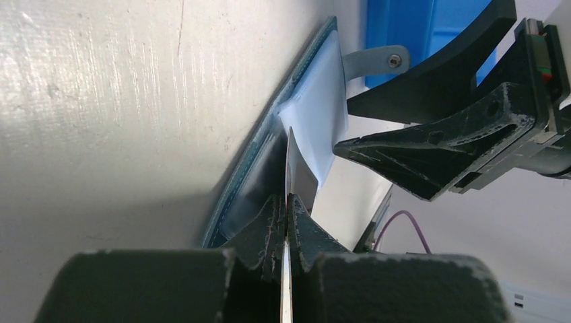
How much distance separates the camera from the thin silvery-grey rectangular credit card located at column 291, row 169? Answer in inches. Roughly is fine. Reply in plain English.
The thin silvery-grey rectangular credit card located at column 291, row 169 has a depth from the camera of 6 inches.
Find the difference in distance from the camera, pixel column 413, row 88 versus pixel column 119, row 71. Answer in inches. Roughly is fine. Reply in plain English.
The additional distance from the camera to pixel column 413, row 88, beyond pixel column 119, row 71, is 5 inches.
am i right that pixel column 330, row 196 is further from camera than pixel column 535, row 214
no
